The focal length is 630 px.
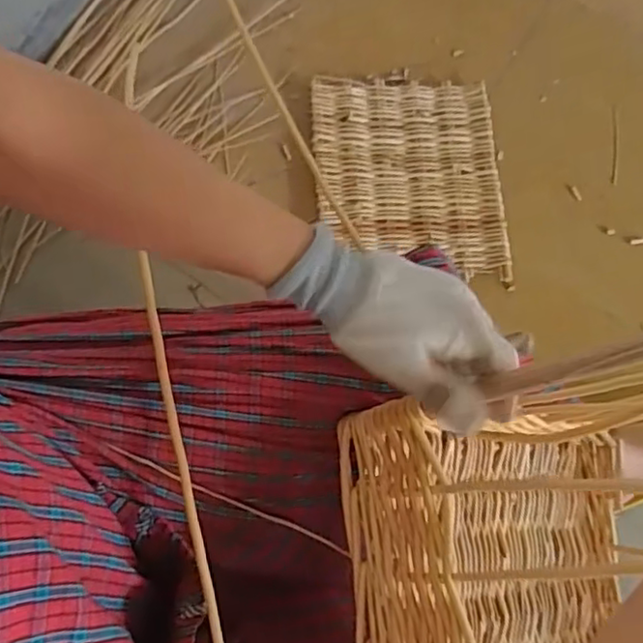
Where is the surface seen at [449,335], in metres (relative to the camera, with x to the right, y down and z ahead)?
(0.075, 0.009, 0.373)

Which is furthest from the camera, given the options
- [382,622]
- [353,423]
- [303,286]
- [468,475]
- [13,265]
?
[13,265]

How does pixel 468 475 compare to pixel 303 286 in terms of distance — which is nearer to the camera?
pixel 303 286

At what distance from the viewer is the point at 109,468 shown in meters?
0.46

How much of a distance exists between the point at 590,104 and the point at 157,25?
2.269 feet

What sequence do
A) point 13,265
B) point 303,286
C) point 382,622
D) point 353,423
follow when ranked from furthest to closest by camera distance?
point 13,265 > point 353,423 > point 382,622 > point 303,286

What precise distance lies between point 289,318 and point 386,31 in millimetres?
683

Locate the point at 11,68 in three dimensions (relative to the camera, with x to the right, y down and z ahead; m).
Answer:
(-0.161, -0.130, 0.334)

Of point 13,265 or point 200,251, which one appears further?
point 13,265

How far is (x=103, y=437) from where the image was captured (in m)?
0.46

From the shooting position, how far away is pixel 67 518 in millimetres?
389

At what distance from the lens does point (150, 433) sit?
1.532 ft

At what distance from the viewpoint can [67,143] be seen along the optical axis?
0.34 m

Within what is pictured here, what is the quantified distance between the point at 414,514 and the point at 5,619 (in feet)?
0.85

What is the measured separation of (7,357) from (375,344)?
0.29m

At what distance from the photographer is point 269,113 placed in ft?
3.19

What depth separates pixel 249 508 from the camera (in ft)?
1.61

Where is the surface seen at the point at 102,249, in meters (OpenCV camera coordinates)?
(-0.309, -0.098, 0.901)

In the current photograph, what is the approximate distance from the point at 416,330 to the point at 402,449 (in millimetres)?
127

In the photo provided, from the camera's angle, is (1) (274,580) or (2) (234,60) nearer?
(1) (274,580)

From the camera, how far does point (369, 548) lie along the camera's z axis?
461 mm

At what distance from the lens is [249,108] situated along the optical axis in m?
0.98

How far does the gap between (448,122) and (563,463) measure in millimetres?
568
